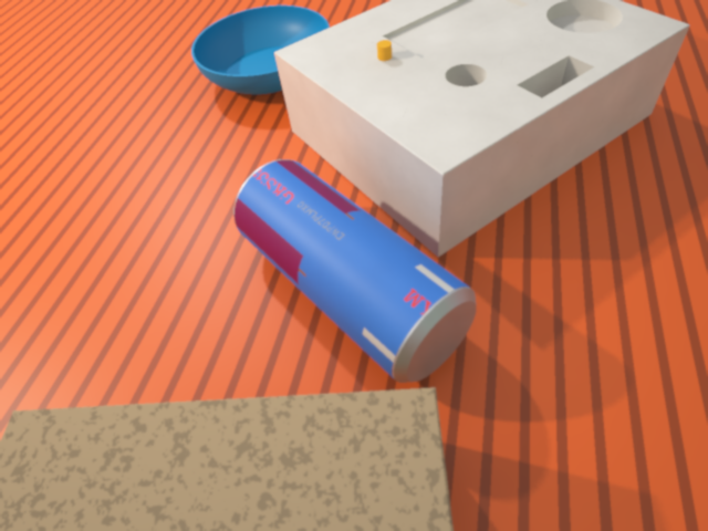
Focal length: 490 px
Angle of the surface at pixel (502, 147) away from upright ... 0 degrees
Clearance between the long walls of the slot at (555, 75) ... 0.7 inches
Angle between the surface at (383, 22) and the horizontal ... 0 degrees
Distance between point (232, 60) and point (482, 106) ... 10.3 inches
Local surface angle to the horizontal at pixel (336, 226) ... 2 degrees
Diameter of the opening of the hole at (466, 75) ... 0.9 inches
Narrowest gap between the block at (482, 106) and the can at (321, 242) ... 1.0 inches
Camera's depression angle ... 51 degrees
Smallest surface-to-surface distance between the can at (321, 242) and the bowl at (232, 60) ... 4.6 inches
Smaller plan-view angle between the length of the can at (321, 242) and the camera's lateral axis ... 48 degrees
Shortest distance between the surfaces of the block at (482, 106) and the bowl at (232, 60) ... 1.1 inches
